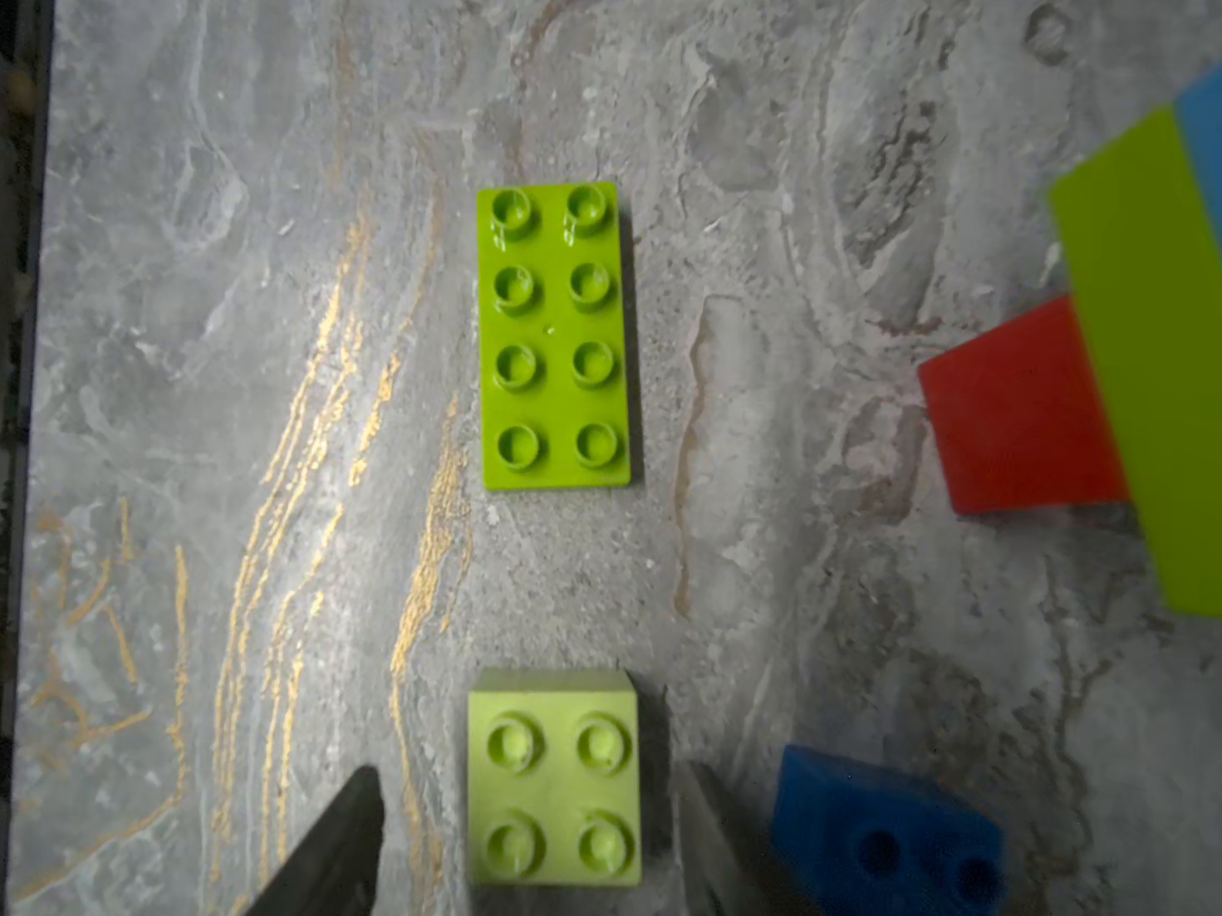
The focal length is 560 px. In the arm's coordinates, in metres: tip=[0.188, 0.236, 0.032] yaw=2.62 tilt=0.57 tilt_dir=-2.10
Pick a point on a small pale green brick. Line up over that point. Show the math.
Small pale green brick: pixel (554, 797)
Going straight down, the gripper lands at: (539, 779)
Error right in the image ≈ 0.003 m
Error up in the image ≈ -0.003 m
Image right, in the arm's axes = (cos(yaw), sin(yaw)) = (cos(2.62), sin(2.62)) = (-0.867, 0.498)
Image up, in the arm's axes = (-sin(yaw), cos(yaw)) = (-0.498, -0.867)
Move = error right · image right + error up · image up = 0.003 · (-0.867, 0.498) + (-0.003) · (-0.498, -0.867) = (-0.001, 0.004) m
Goal = tip + move = (0.188, 0.236) + (-0.001, 0.004) = (0.187, 0.240) m
Distance to move = √((-0.001)² + 0.004²) = 0.004 m
Lined up to begin with (within 0.02 m)? 0.004 < 0.02, so yes
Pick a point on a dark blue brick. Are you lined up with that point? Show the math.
Dark blue brick: pixel (895, 864)
Going straight down, the gripper lands at: (539, 779)
Error right in the image ≈ 0.062 m
Error up in the image ≈ -0.009 m
Image right, in the arm's axes = (cos(yaw), sin(yaw)) = (cos(2.62), sin(2.62)) = (-0.867, 0.498)
Image up, in the arm's axes = (-sin(yaw), cos(yaw)) = (-0.498, -0.867)
Move = error right · image right + error up · image up = 0.062 · (-0.867, 0.498) + (-0.009) · (-0.498, -0.867) = (-0.049, 0.039) m
Goal = tip + move = (0.188, 0.236) + (-0.049, 0.039) = (0.139, 0.275) m
Distance to move = √((-0.049)² + 0.039²) = 0.063 m
Lined up (within 0.02 m)? 0.063 ≥ 0.02, so no
